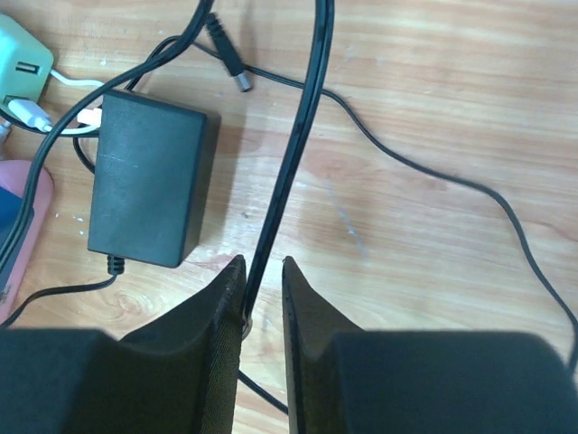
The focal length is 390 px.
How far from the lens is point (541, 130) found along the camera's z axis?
15.8 cm

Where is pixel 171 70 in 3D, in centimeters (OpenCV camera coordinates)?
(-5.7, -7.1, 18.6)

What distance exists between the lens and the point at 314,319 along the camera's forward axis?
0.087m

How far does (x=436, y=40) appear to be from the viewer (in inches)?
6.27

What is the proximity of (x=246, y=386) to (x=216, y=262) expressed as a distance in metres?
0.072

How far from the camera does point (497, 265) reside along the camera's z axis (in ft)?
0.565

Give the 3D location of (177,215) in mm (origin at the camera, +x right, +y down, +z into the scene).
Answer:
(-48, -1, 167)

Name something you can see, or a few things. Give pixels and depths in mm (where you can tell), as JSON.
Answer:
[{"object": "thin black cable", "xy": [302, 118]}, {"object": "adapter", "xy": [147, 181], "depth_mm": 164}]

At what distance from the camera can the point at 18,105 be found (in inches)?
7.13

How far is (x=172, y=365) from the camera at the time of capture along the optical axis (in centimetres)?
5.1

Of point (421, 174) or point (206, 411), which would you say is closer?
point (206, 411)

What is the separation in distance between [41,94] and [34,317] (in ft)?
0.447

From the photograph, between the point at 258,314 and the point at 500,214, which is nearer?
the point at 500,214

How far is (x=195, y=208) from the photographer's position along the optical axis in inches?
6.82

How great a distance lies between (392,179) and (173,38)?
12.1 cm

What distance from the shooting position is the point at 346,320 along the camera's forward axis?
0.290ft

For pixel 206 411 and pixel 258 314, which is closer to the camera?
pixel 206 411
